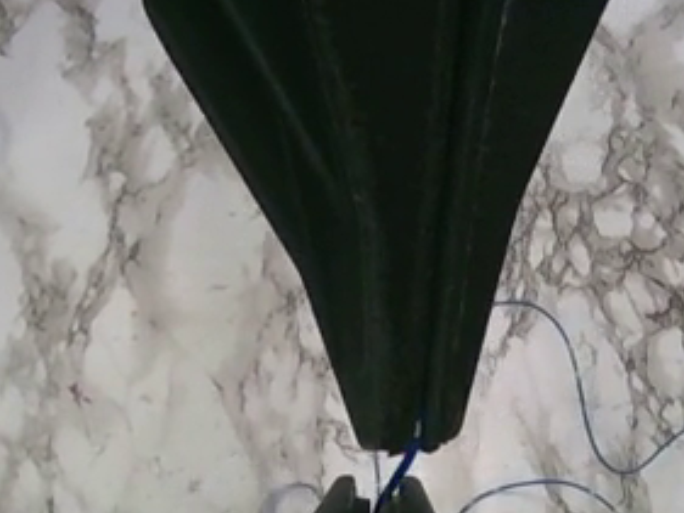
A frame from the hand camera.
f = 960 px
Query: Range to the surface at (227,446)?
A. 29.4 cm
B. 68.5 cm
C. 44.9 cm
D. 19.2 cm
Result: C
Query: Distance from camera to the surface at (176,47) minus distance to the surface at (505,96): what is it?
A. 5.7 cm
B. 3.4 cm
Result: B
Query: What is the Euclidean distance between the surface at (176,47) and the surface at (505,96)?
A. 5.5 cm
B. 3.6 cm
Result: A
